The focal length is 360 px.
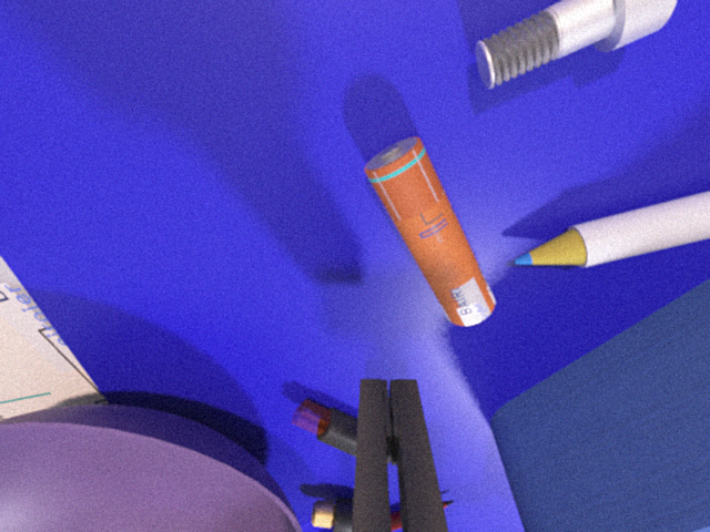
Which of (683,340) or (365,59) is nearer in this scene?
(365,59)

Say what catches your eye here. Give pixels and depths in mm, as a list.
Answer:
- bolt [567, 33]: 83 mm
- battery [430, 229]: 107 mm
- bowl [131, 476]: 212 mm
- plug [328, 426]: 170 mm

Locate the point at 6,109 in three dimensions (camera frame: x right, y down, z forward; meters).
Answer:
(-0.106, -0.048, 0.109)

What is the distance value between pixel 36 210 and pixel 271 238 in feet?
0.27

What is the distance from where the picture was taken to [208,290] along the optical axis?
0.14 m

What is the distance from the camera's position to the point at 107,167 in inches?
4.64

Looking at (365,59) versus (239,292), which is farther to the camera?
(239,292)

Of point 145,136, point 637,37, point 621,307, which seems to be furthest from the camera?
point 621,307

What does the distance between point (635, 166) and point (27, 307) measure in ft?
0.78

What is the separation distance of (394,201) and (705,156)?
0.324 ft

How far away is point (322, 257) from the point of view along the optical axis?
0.13m

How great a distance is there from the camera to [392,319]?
14.9 cm

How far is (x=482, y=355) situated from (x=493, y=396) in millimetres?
29

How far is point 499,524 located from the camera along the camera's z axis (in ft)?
0.79

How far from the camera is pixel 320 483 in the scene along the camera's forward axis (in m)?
0.22

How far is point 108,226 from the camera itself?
129 millimetres

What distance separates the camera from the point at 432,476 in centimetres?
9.3

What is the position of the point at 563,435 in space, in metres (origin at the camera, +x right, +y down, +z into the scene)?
(0.084, 0.069, 0.145)
